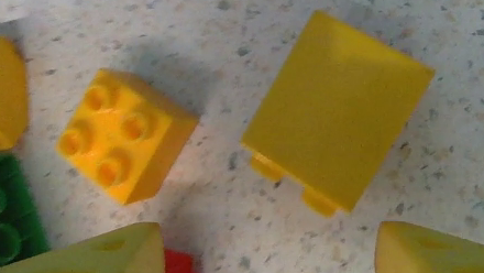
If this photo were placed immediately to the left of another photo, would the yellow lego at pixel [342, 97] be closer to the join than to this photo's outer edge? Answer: yes
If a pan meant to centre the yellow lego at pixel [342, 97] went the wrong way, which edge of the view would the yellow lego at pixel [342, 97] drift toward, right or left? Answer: right
